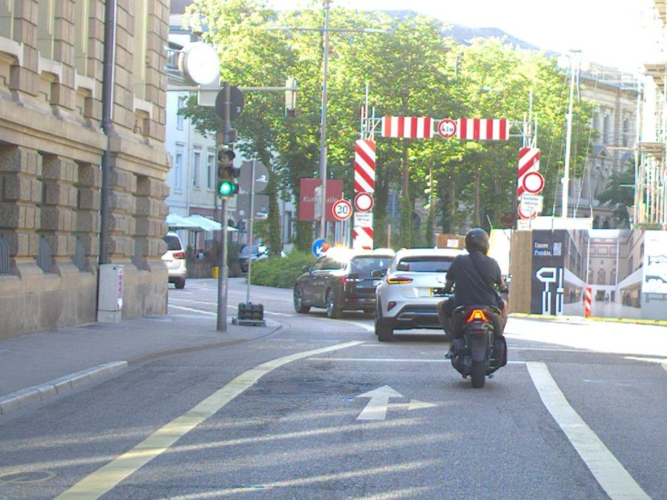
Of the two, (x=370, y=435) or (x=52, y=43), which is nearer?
(x=370, y=435)

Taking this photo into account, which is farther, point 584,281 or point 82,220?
point 584,281

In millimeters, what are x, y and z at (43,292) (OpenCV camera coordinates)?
(-4081, 594, 32009)

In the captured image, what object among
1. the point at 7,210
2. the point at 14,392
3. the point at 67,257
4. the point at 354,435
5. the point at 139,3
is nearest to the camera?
the point at 354,435

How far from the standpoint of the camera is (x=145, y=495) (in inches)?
547

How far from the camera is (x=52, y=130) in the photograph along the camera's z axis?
32.5m

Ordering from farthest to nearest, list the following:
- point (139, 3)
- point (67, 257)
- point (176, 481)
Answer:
1. point (139, 3)
2. point (67, 257)
3. point (176, 481)

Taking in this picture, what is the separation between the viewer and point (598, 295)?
50395 millimetres

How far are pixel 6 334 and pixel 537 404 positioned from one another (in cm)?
982

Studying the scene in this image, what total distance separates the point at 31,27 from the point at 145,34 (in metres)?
8.53

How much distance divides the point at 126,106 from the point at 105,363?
1310 cm

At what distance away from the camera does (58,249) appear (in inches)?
1322

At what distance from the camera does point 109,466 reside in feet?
51.7

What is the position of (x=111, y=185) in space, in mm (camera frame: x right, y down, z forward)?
(-3768, -1086, 38577)

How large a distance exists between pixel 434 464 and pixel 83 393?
26.4ft

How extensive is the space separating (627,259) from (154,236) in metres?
11.3

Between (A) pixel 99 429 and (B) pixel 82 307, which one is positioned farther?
(B) pixel 82 307

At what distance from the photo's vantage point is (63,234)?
35329mm

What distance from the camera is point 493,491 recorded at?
14033 mm

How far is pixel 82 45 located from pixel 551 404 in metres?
15.5

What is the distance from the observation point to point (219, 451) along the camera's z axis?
1689 cm

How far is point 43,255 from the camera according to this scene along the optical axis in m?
32.4

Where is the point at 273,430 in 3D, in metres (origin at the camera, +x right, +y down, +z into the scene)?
(-0.49, 1.49, 18.78)
